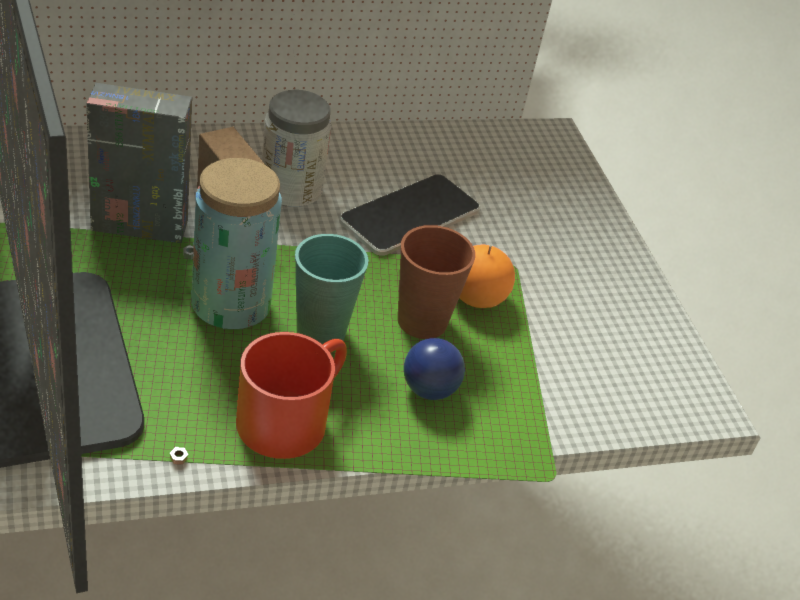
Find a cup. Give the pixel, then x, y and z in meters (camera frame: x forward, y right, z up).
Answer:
(427, 288), at (1.107, 0.026, 0.011)

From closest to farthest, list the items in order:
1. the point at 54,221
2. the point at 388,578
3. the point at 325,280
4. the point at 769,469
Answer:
1. the point at 54,221
2. the point at 325,280
3. the point at 388,578
4. the point at 769,469

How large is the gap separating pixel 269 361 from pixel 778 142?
7.466 feet

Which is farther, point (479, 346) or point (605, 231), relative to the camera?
point (605, 231)

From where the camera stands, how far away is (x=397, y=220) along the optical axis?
1280 millimetres

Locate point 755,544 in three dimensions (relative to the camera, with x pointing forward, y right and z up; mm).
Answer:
(2027, 609, -419)

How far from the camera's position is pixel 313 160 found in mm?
1243

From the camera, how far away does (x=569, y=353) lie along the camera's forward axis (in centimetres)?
117.9

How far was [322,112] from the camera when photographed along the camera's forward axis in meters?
1.228

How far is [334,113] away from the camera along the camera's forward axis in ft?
5.274

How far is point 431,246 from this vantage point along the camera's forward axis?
115.3 cm

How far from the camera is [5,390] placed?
3.353 feet

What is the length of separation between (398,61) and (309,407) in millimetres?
716

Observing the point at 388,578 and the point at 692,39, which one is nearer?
the point at 388,578

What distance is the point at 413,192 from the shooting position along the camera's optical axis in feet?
4.333

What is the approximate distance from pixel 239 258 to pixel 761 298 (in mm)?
1724

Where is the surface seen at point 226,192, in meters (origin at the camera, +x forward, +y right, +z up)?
(1.037, -0.152, 0.094)

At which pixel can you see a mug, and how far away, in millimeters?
(286, 376), 1066 millimeters

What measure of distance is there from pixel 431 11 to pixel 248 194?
59.5 cm
